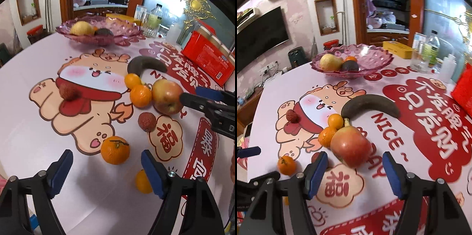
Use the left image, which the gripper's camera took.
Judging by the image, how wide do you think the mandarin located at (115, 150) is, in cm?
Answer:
3.9 cm
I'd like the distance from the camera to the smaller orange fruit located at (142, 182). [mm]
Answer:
126 mm
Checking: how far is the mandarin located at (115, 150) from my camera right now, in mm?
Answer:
135 mm
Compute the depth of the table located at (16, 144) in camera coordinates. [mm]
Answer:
153 mm
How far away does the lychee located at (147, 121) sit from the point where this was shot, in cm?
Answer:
16.4 cm
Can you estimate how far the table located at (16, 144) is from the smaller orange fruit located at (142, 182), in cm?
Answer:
21.9 cm
